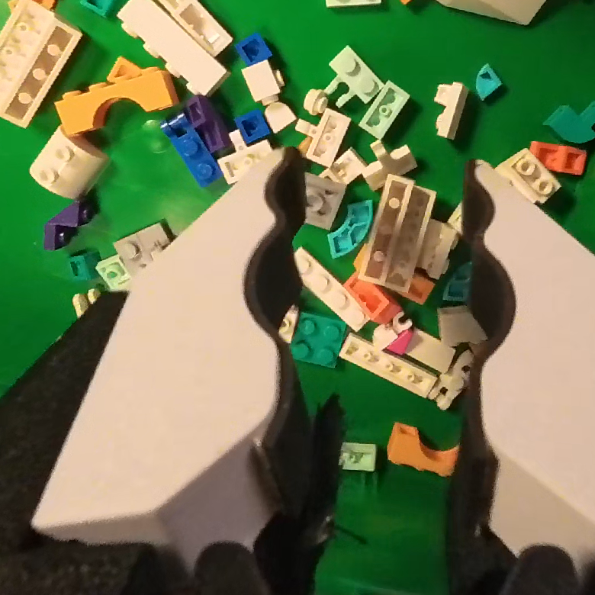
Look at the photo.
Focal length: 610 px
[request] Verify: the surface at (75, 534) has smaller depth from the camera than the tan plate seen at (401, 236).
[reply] yes
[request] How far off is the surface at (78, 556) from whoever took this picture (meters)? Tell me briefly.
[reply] 0.067 m.
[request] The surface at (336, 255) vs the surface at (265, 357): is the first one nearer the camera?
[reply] no
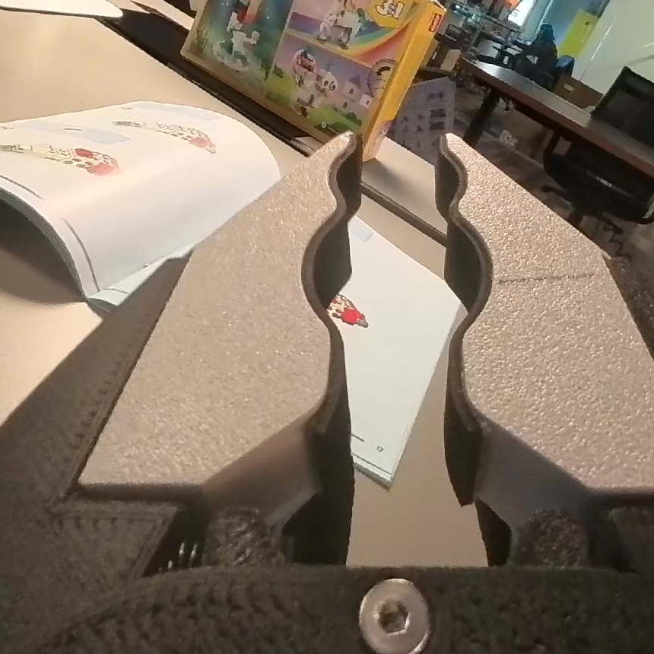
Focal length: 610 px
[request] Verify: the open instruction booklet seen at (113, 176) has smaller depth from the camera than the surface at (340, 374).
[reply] no
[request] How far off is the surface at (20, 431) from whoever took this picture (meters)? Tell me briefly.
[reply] 0.079 m.
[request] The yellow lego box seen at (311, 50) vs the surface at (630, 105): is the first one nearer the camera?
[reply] yes
